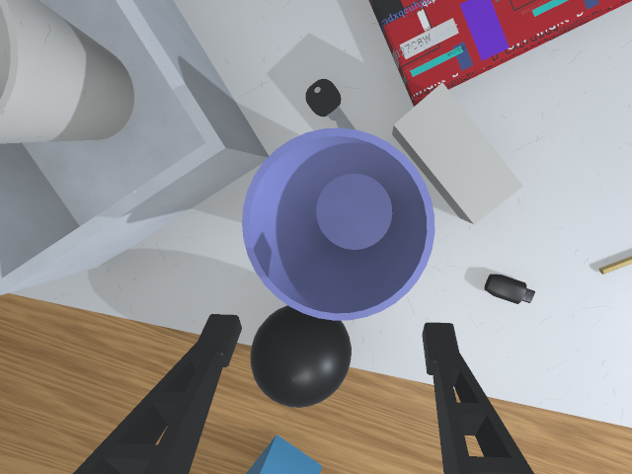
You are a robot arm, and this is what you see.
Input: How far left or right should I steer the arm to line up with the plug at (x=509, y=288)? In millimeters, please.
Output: 96 mm to the right
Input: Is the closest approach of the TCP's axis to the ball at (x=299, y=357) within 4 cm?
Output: no
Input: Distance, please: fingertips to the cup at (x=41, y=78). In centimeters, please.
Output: about 15.7 cm
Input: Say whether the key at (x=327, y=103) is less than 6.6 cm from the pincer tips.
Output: no
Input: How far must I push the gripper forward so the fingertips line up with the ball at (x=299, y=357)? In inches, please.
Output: about 0.8 in
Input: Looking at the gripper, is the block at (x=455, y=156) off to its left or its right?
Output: right
